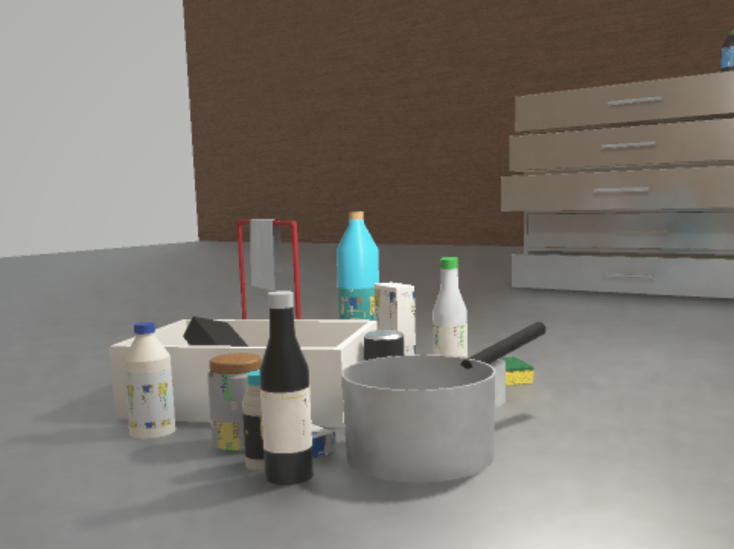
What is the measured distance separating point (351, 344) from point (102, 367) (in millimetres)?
694

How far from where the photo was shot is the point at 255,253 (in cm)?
176.3

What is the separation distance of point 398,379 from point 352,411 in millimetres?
156

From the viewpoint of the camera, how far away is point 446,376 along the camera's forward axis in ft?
3.498

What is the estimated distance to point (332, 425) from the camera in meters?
1.126

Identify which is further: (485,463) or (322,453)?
(322,453)

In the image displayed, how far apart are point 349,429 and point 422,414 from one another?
0.114 m

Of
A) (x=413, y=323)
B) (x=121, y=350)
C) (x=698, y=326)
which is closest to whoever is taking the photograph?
(x=121, y=350)

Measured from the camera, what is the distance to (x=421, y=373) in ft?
3.534

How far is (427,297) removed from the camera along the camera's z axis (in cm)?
254.9

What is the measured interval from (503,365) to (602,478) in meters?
0.346

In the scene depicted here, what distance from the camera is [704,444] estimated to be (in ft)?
3.282

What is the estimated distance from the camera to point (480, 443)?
3.020ft

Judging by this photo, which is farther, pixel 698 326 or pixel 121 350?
pixel 698 326

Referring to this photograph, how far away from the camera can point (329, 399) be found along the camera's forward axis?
1.123 meters

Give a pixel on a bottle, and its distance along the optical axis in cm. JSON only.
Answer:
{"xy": [148, 385], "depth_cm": 109.1}

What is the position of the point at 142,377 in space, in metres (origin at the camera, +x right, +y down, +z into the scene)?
(-0.327, 0.151, 1.089)

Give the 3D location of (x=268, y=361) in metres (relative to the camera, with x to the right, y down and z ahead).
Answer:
(-0.117, 0.104, 0.894)

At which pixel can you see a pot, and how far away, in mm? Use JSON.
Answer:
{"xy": [425, 418], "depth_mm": 885}
